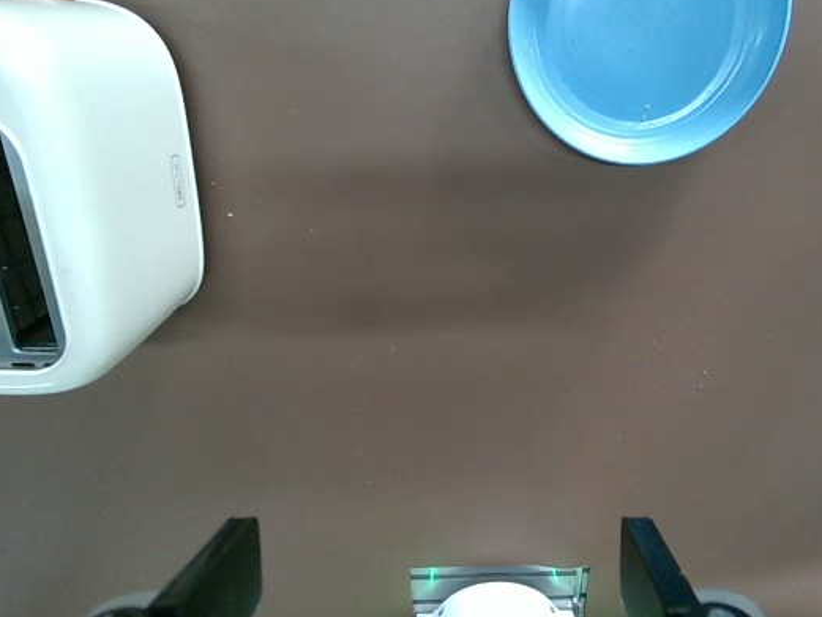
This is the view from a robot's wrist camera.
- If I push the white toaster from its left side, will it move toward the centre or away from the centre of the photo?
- Toward the centre.
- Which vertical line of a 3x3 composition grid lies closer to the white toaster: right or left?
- Left.
